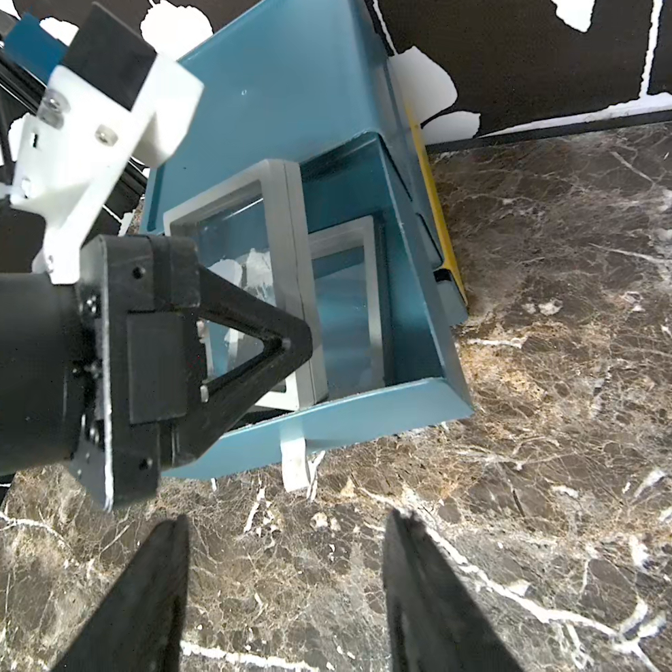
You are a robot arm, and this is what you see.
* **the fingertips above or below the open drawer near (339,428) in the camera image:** below
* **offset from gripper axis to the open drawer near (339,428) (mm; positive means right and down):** (29, 84)
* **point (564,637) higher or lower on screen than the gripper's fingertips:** lower
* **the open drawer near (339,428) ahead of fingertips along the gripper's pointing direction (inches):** 4.6
